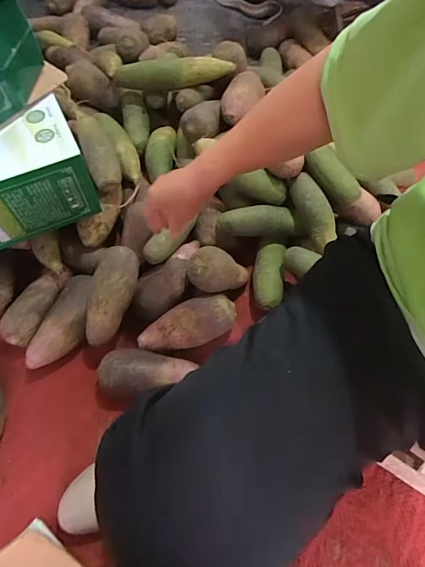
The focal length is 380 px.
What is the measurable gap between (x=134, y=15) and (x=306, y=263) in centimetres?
108.3

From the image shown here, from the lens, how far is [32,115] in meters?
0.559

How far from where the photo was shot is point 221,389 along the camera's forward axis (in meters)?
0.271

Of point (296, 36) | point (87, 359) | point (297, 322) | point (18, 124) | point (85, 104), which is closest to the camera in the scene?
point (297, 322)

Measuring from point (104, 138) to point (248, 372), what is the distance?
59.7 centimetres

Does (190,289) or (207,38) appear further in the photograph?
(207,38)

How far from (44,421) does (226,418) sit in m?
0.488

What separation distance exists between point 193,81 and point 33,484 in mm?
774

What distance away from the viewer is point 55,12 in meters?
1.104

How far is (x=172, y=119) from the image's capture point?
86.5cm

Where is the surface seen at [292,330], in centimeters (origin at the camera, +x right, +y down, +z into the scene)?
(6.0, 3.5, 28.4)

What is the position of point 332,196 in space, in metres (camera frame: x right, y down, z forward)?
(0.223, -0.162, 0.692)

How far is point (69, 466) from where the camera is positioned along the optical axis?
1.946ft

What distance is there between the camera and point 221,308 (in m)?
0.643

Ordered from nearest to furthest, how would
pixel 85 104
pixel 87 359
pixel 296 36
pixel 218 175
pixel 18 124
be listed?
pixel 218 175, pixel 18 124, pixel 87 359, pixel 85 104, pixel 296 36

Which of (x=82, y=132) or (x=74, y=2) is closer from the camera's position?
(x=82, y=132)

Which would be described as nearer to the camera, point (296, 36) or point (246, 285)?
point (246, 285)

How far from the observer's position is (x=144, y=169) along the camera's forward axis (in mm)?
782

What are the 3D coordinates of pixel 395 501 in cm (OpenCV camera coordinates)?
(27.8, 32.9, 58.5)

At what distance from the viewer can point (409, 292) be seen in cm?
30.8

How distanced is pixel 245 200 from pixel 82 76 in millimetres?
443

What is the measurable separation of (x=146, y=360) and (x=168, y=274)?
0.501 feet

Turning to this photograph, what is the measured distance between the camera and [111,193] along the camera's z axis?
68.6 cm
